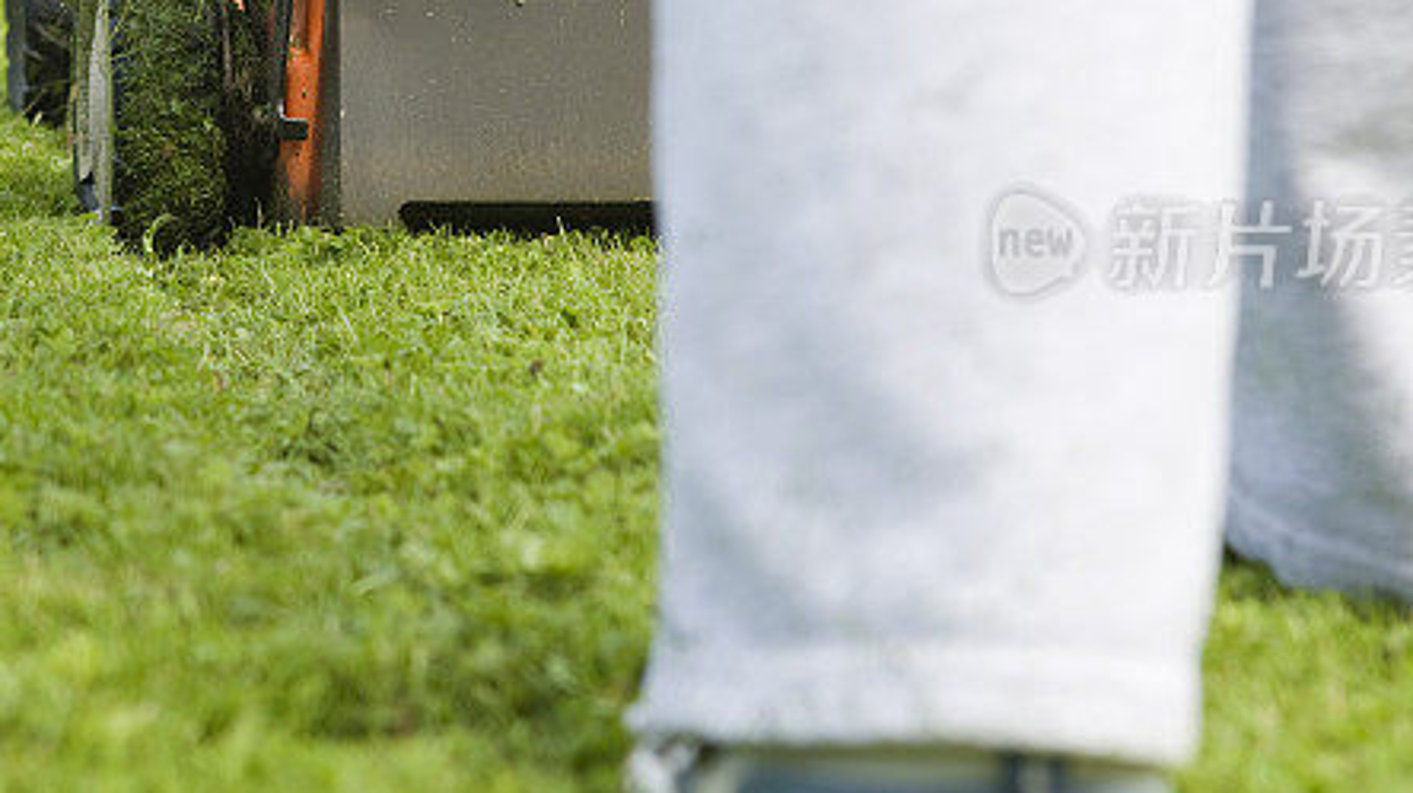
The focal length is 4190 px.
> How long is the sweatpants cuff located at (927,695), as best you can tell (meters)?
Approximately 0.19 m
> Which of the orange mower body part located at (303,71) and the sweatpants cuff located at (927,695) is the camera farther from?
The orange mower body part
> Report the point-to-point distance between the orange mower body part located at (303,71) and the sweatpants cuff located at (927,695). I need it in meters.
Approximately 1.09 m
